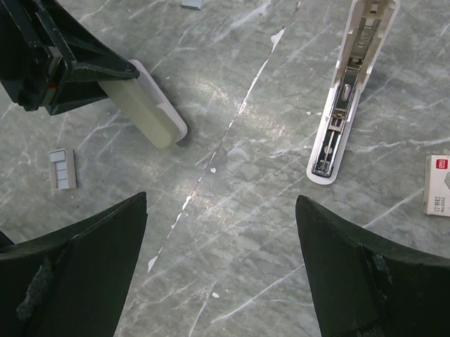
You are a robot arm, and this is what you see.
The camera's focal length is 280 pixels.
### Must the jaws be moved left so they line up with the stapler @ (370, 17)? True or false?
False

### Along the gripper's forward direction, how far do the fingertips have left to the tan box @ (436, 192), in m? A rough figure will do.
The tan box @ (436, 192): 0.06 metres.

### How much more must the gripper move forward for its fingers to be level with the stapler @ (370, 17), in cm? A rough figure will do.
Something like 11 centimetres.

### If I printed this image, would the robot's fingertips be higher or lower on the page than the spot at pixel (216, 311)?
The robot's fingertips are higher in the image.

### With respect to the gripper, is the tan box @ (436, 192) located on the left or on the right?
Right, that's it.

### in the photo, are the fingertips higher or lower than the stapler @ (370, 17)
In the photo, the fingertips appear lower than the stapler @ (370, 17).

